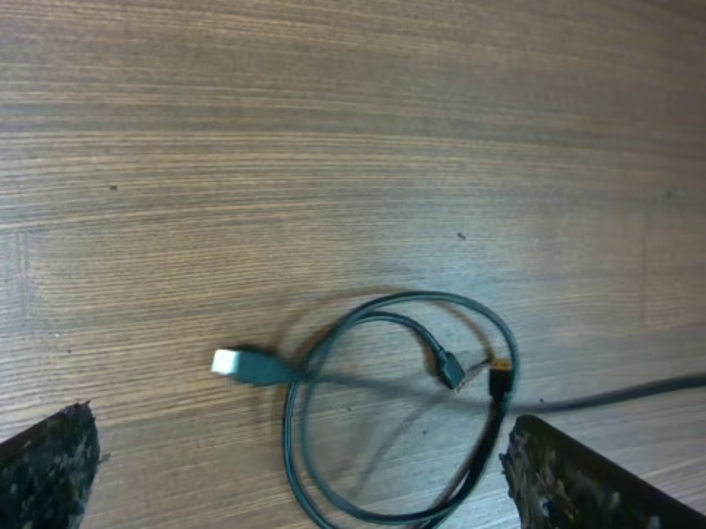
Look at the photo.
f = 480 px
**Question:** Sideways adjustment for the connector at (255, 368), in centimetres? No need to be exact. Format: JSON Count right as positive.
**Answer:** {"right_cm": -3}

**Question:** How deep is the connector at (255, 368) relative to the fingertips, in the gripper's pointing direction, in centimetres? No need to be exact. Format: JSON
**Answer:** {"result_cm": 15}

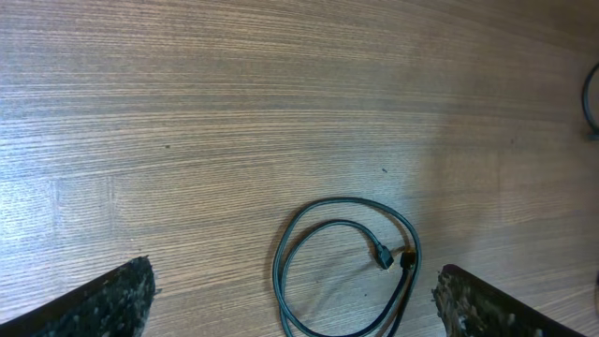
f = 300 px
**Question:** Sideways adjustment for the connector at (384, 253), in centimetres? No need to be exact. Format: JSON Use signs: + is right.
**Answer:** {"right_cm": 9}

**Question:** How deep is the connector at (384, 253) relative to the fingertips, in the gripper's pointing direction, in centimetres? No need to be exact. Format: JSON
**Answer:** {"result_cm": 18}

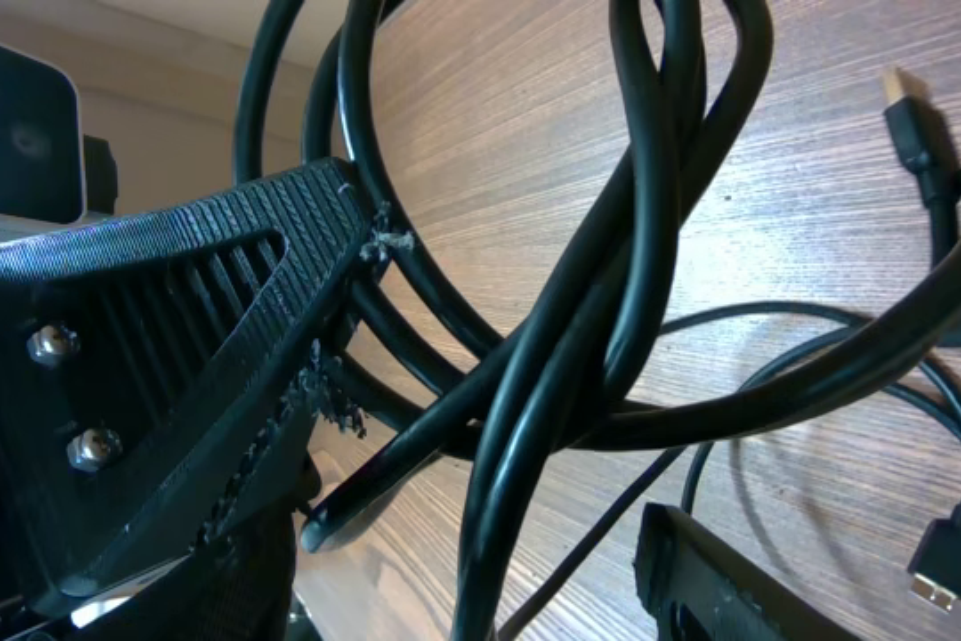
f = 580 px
**Question:** Sideways adjustment for the connector at (949, 558), in centimetres? No need to be exact. Format: JSON Use signs: + is right.
**Answer:** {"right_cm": 17}

**Question:** How deep is the connector at (949, 558) relative to the fingertips, in the gripper's pointing direction, in centimetres? No need to be exact. Format: JSON
**Answer:** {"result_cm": 8}

